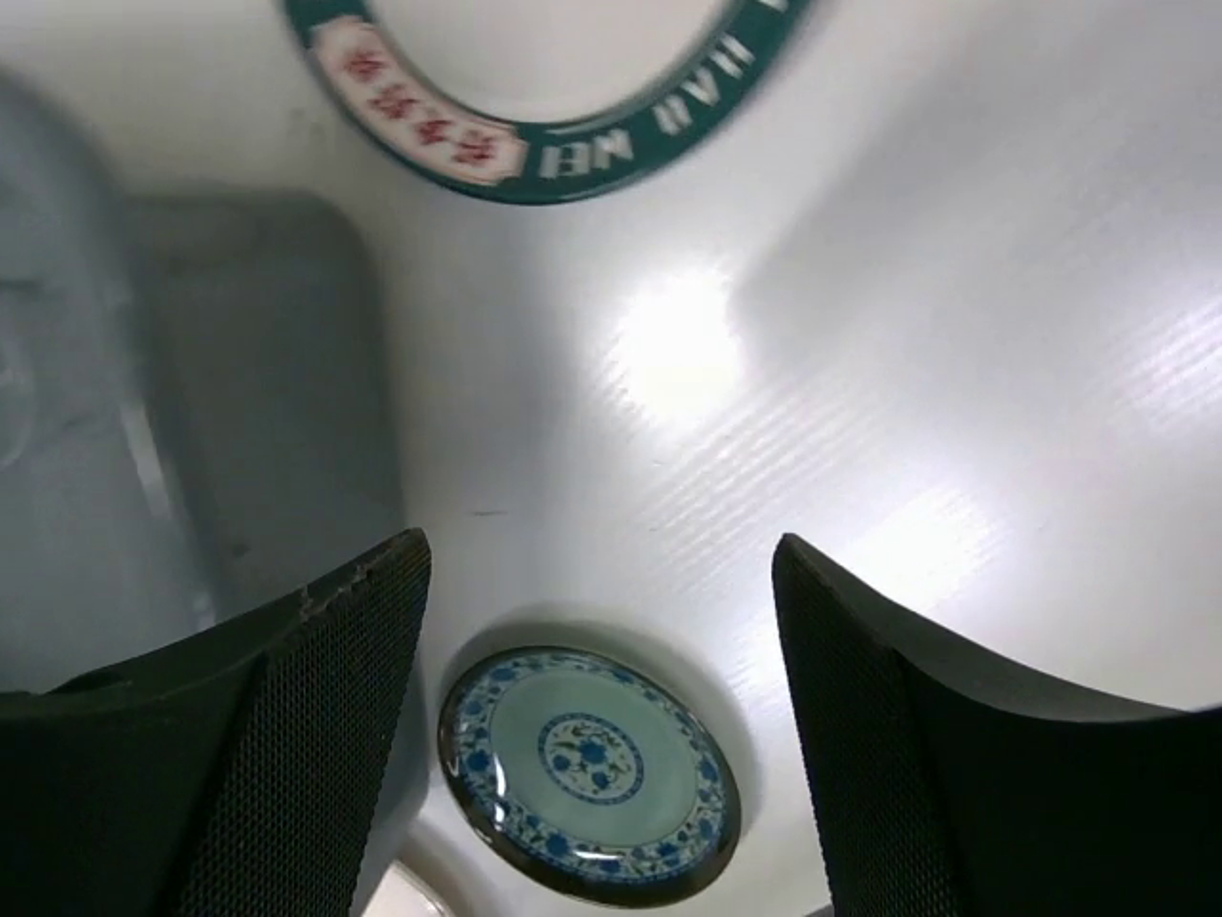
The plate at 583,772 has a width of 14.9 centimeters.
